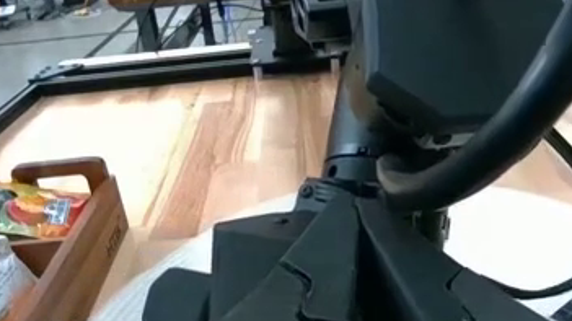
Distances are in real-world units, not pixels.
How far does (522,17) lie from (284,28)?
0.595 meters

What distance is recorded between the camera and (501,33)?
6.09 inches

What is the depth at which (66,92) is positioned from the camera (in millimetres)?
787

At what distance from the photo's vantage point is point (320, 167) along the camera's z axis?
0.479 metres

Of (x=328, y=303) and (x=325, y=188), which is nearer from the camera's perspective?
(x=328, y=303)

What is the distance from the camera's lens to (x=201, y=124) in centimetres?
61.4

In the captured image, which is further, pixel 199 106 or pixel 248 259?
pixel 199 106

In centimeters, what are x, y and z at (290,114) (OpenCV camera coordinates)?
(0.6, -5.3, 60.8)

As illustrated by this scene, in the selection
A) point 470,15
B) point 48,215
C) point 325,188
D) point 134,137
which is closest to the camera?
point 470,15

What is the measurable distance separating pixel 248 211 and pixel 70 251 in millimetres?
140

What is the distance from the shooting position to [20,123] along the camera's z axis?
68.9 centimetres

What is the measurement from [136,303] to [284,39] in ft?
1.578

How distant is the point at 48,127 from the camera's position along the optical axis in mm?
663

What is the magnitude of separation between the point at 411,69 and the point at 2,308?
284 mm

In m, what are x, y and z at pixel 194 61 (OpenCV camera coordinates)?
(-0.137, -0.151, 0.800)

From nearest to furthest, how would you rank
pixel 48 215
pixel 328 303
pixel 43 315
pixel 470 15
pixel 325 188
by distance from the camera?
1. pixel 328 303
2. pixel 470 15
3. pixel 325 188
4. pixel 43 315
5. pixel 48 215

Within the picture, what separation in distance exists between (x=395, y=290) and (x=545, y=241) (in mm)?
320

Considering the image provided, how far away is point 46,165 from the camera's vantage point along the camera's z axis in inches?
15.81

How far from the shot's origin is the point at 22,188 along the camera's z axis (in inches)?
15.20

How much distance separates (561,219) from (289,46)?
468 millimetres

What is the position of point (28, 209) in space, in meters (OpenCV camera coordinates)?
(-0.176, 0.033, 0.371)

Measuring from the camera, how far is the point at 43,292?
1.006 feet

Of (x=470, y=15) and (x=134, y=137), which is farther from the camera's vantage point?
(x=134, y=137)
